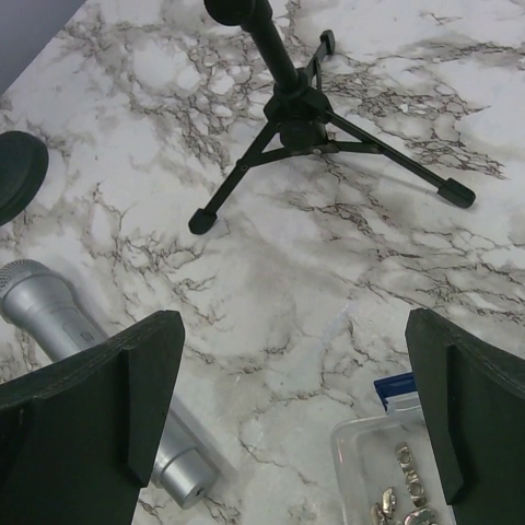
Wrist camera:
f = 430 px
### Should a stitched panorama frame go on the right or left edge to reveal more space on the side of the gripper opposite the silver microphone?
right

### For someone looking through this camera's viewfinder, is the small black stand at (x=0, y=177) on their right or left?
left

